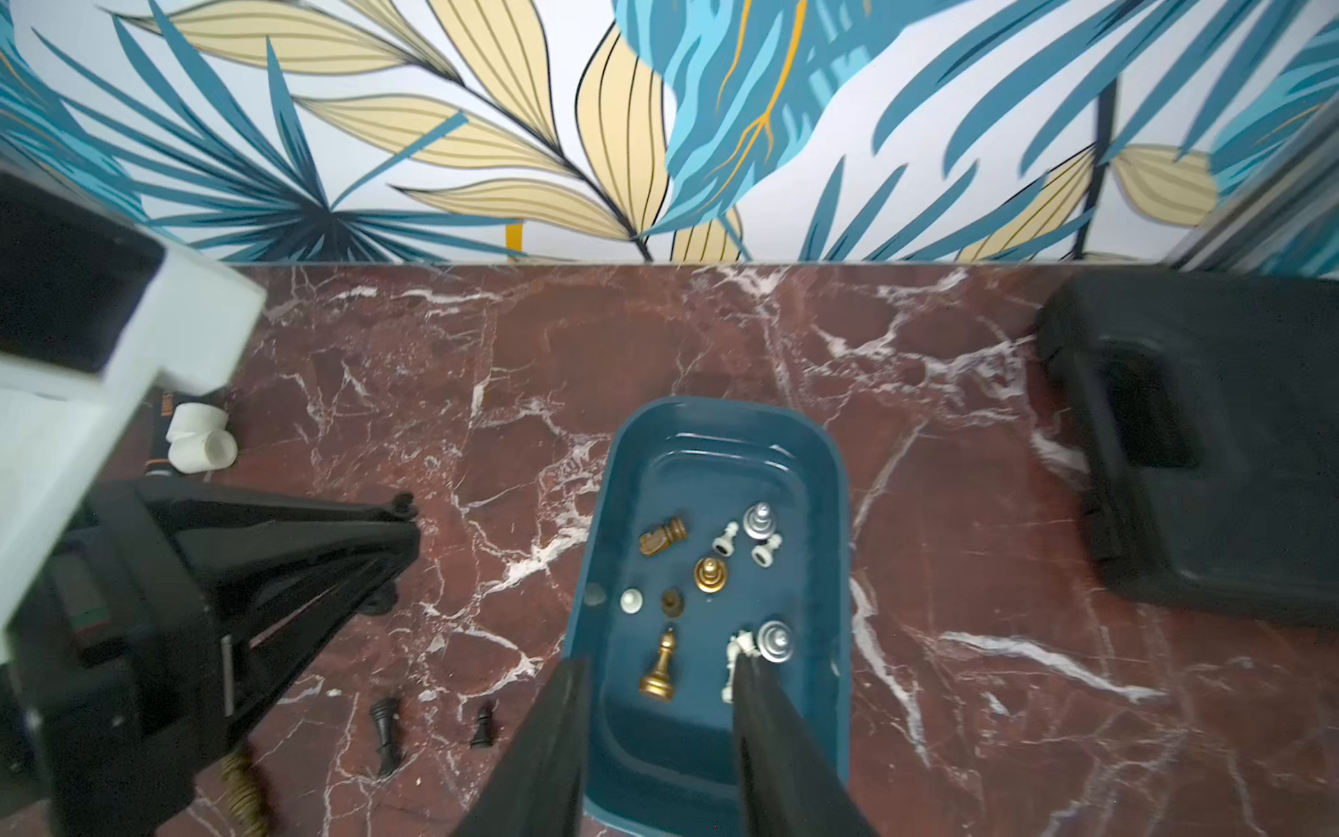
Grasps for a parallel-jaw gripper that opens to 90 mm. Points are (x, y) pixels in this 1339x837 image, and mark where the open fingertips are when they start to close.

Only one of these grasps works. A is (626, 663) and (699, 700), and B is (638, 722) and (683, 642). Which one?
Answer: A

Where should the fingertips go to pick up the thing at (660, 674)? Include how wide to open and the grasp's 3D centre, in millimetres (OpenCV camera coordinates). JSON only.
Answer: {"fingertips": [[631, 647], [697, 715]], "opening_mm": 60, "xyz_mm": [4, 174, 328]}

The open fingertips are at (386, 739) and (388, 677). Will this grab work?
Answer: No

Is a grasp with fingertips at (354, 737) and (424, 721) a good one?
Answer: Yes

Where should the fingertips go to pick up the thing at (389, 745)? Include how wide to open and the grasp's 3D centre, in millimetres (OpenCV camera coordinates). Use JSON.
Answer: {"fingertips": [[369, 744], [411, 728]], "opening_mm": 31, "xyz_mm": [-188, 213, 331]}

